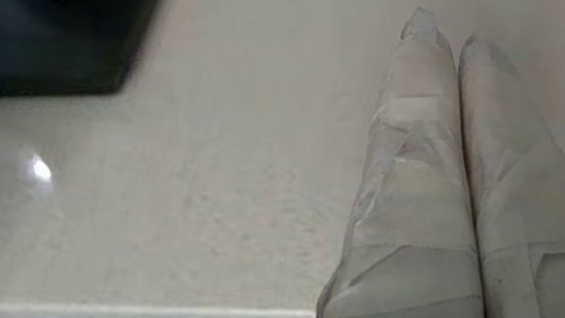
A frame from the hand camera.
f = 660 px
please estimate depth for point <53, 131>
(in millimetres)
412
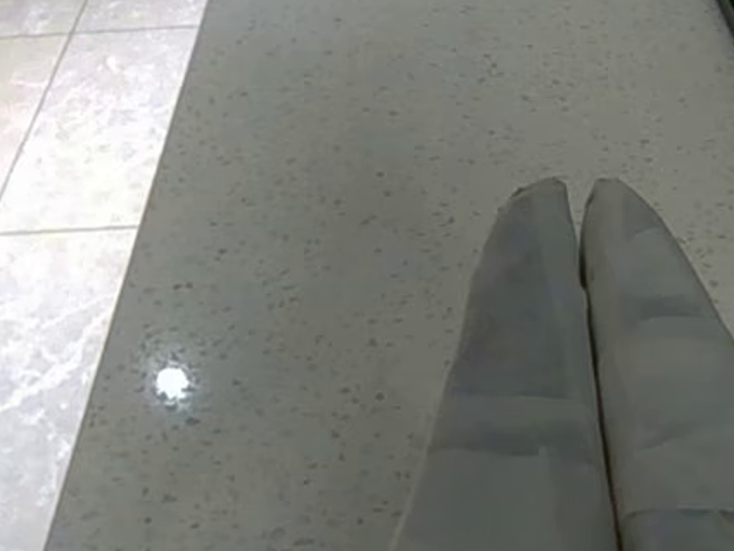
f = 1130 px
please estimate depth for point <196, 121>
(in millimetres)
518
